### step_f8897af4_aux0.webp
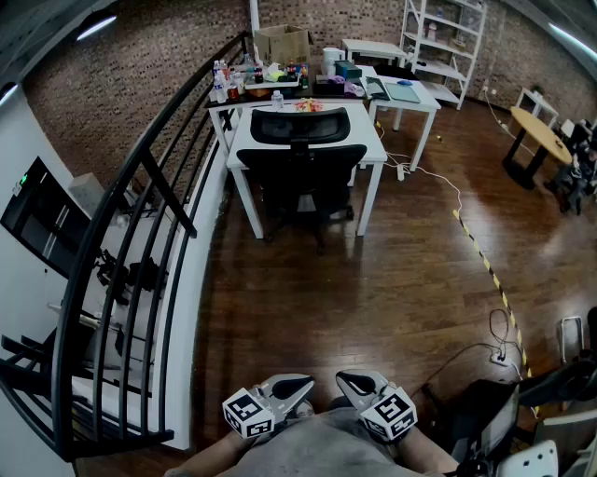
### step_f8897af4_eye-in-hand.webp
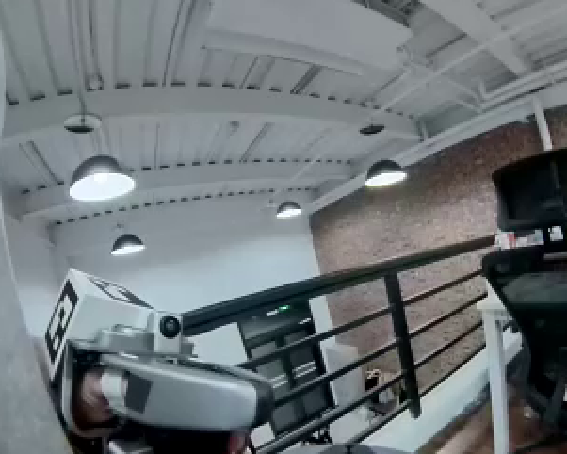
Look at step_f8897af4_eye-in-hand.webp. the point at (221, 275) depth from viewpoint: 5.94 meters
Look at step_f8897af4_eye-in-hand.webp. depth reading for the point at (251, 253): 6.31 meters
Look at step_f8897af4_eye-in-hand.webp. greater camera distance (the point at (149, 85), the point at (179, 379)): the point at (149, 85)
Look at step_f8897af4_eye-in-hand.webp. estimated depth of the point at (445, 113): 3.97 meters
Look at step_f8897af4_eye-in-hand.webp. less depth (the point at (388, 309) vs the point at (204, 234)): the point at (388, 309)
